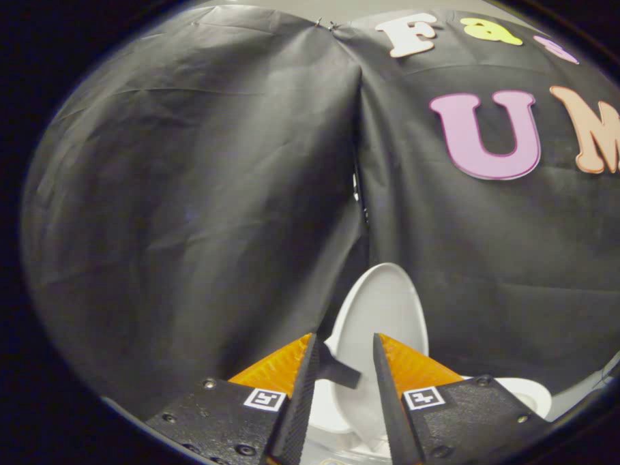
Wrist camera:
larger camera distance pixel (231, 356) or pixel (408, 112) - pixel (408, 112)
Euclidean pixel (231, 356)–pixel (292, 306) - 0.20 m
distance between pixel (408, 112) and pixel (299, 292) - 0.67 m
